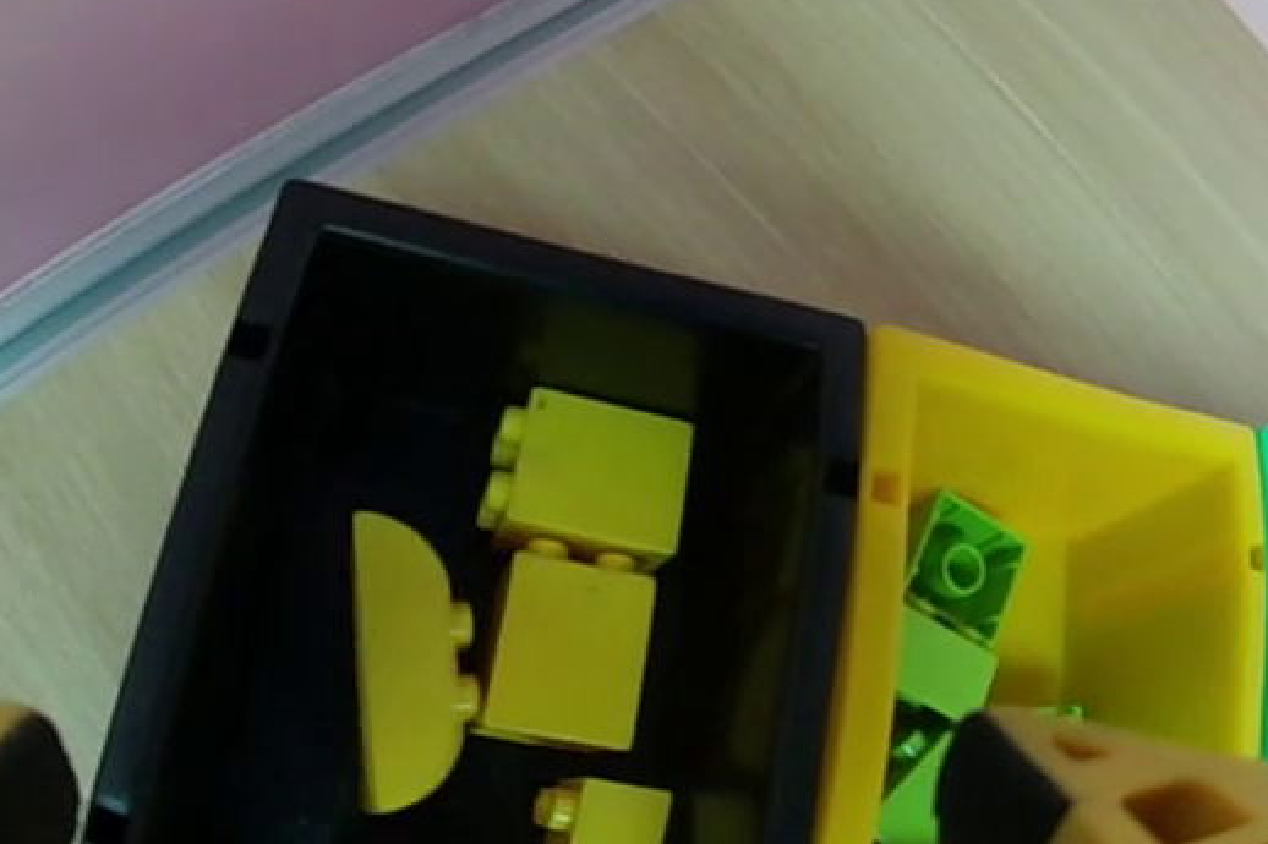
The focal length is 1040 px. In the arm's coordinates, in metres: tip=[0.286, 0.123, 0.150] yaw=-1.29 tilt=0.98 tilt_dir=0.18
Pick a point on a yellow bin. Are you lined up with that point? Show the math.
Yellow bin: pixel (1132, 625)
Going straight down, the gripper lands at: (423, 777)
Error right in the picture ≈ 0.185 m
Error up in the picture ≈ 0.022 m
Picture right, in the arm's axes = (cos(yaw), sin(yaw)) = (cos(-1.29), sin(-1.29)) = (0.277, -0.961)
Picture up, in the arm's axes = (-sin(yaw), cos(yaw)) = (0.961, 0.277)
Move = error right × picture right + error up × picture up = 0.185 × (0.277, -0.961) + 0.022 × (0.961, 0.277) = (0.072, -0.172) m
New position = tip + move = (0.286, 0.123) + (0.072, -0.172) = (0.358, -0.049) m
Distance to move = √(0.072² + (-0.172)²) = 0.186 m
Lined up (within 0.02 m)? 0.186 ≥ 0.02, so no
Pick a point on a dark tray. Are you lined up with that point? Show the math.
Dark tray: pixel (390, 331)
Going straight down, the gripper lands at: (423, 777)
Error right in the picture ≈ -0.010 m
Error up in the picture ≈ 0.095 m
Picture right, in the arm's axes = (cos(yaw), sin(yaw)) = (cos(-1.29), sin(-1.29)) = (0.277, -0.961)
Picture up, in the arm's axes = (-sin(yaw), cos(yaw)) = (0.961, 0.277)
Move = error right × picture right + error up × picture up = -0.010 × (0.277, -0.961) + 0.095 × (0.961, 0.277) = (0.089, 0.036) m
New position = tip + move = (0.286, 0.123) + (0.089, 0.036) = (0.375, 0.159) m
Distance to move = √(0.089² + 0.036²) = 0.096 m
Lined up (within 0.02 m)? 0.096 ≥ 0.02, so no
